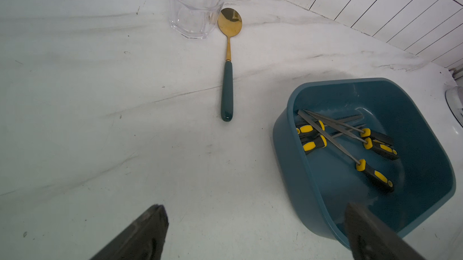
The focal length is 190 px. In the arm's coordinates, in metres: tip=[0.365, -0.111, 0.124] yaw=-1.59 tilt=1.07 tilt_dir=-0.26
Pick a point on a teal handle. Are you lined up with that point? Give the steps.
Teal handle: pixel (226, 106)
Spot straight below the gripper: (204, 219)
Error right in the image ≈ 0.011 m
Error up in the image ≈ 0.113 m
Image right, in the arm's axes = (cos(yaw), sin(yaw)) = (cos(-1.59), sin(-1.59)) = (-0.019, -1.000)
Image up, in the arm's axes = (-sin(yaw), cos(yaw)) = (1.000, -0.019)
Move = error right × image right + error up × image up = 0.011 × (-0.019, -1.000) + 0.113 × (1.000, -0.019) = (0.113, -0.013) m
Goal = tip + move = (0.365, -0.111) + (0.113, -0.013) = (0.478, -0.124) m
Length of the move = √(0.113² + (-0.013)²) = 0.114 m
Lined up (within 0.02 m)? 0.114 ≥ 0.02, so no
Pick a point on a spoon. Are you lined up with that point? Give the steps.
Spoon: pixel (230, 22)
Spot straight below the gripper: (204, 219)
Error right in the image ≈ 0.005 m
Error up in the image ≈ 0.248 m
Image right, in the arm's axes = (cos(yaw), sin(yaw)) = (cos(-1.59), sin(-1.59)) = (-0.019, -1.000)
Image up, in the arm's axes = (-sin(yaw), cos(yaw)) = (1.000, -0.019)
Move = error right × image right + error up × image up = 0.005 × (-0.019, -1.000) + 0.248 × (1.000, -0.019) = (0.248, -0.010) m
Goal = tip + move = (0.365, -0.111) + (0.248, -0.010) = (0.613, -0.121) m
Length of the move = √(0.248² + (-0.010)²) = 0.248 m
Lined up (within 0.02 m)? 0.248 ≥ 0.02, so no
